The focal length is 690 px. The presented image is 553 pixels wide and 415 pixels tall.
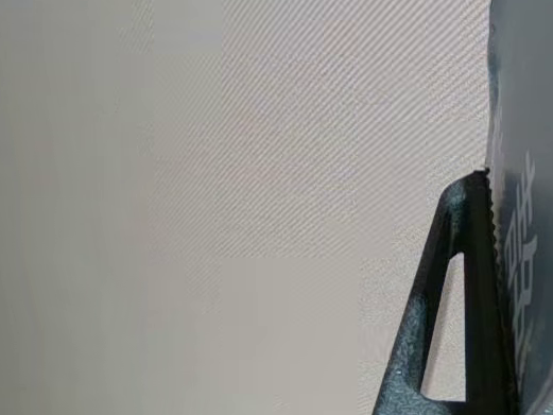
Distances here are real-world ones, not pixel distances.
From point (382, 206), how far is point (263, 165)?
0.145ft

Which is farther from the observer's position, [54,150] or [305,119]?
[54,150]

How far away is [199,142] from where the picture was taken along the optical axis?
0.223 meters

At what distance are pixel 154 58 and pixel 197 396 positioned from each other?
0.155m

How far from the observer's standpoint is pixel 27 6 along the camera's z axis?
10.64 inches

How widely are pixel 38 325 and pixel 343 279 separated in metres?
0.287

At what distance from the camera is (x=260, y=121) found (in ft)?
0.638

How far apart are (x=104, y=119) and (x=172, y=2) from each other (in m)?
0.072

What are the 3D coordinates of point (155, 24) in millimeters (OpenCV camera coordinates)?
(-34, -53, 214)

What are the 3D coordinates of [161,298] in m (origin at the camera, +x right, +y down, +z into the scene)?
(-0.045, 0.037, 0.293)

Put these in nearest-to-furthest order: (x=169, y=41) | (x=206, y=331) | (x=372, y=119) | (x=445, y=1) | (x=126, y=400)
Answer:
(x=445, y=1), (x=372, y=119), (x=169, y=41), (x=206, y=331), (x=126, y=400)

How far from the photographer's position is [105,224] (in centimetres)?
30.1

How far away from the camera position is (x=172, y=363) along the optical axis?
1.033ft

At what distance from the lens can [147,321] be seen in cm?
31.4

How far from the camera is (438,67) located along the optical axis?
140 millimetres

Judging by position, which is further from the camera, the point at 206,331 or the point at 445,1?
the point at 206,331

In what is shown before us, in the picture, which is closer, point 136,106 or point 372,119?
point 372,119

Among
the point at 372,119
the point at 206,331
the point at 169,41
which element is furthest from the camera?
the point at 206,331

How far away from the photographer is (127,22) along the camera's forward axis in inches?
8.82

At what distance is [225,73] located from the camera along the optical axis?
197mm

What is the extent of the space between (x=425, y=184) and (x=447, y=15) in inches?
1.59

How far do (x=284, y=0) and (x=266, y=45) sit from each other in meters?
0.015

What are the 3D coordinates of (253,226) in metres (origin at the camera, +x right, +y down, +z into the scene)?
(-0.007, 0.006, 0.220)
